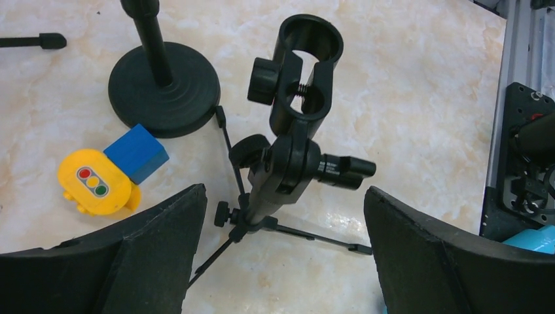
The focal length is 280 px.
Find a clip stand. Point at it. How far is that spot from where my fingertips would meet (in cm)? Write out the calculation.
Where the fingertips would meet: pixel (282, 193), depth ~ 14.9 cm
Clip stand: pixel (164, 83), depth ~ 27.8 cm
Ahead = object depth - fingertip depth = 27.8 - 14.9 = 12.9 cm
Right of the fingertips ~ -11.6 cm
Down from the fingertips ~ -9.2 cm
Total distance = sqrt(ahead**2 + right**2 + down**2) = sqrt(12.9**2 + (-11.6)**2 + (-9.2)**2) = 19.6 cm
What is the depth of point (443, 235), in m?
0.08
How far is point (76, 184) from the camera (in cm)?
22.4
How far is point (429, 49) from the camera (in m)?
0.40
